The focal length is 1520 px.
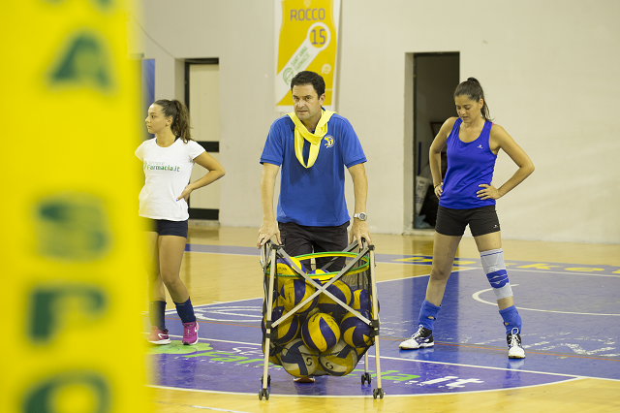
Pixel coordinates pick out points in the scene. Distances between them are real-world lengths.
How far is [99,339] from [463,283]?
1782 cm

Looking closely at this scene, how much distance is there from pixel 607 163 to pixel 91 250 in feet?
91.9

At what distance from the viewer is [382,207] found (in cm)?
3275

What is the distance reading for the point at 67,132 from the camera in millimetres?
1066

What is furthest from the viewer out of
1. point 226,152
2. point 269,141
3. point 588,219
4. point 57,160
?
point 226,152

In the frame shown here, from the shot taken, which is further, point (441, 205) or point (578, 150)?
point (578, 150)

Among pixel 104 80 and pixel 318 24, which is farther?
pixel 318 24

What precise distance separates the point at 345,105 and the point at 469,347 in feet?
71.7

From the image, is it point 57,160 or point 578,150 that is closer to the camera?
point 57,160

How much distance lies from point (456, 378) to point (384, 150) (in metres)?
23.0

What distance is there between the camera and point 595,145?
94.1 feet

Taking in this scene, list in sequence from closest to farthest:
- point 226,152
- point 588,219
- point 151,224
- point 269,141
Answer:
point 269,141, point 151,224, point 588,219, point 226,152

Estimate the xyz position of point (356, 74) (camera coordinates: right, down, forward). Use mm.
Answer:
(1019, -2868, 32906)

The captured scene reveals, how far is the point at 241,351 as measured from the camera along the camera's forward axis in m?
11.5

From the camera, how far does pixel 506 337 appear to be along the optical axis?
40.3 feet

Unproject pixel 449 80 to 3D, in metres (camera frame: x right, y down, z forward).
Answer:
(3.28, -2.96, 35.75)

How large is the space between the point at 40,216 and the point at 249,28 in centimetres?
3425

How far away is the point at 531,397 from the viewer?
880 cm

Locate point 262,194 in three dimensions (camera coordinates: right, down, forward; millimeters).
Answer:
(-295, -75, 9344)

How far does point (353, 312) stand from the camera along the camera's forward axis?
8586 mm

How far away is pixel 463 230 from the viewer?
11.6 m

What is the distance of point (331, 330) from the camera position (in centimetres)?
870

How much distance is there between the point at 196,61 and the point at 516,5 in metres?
9.88
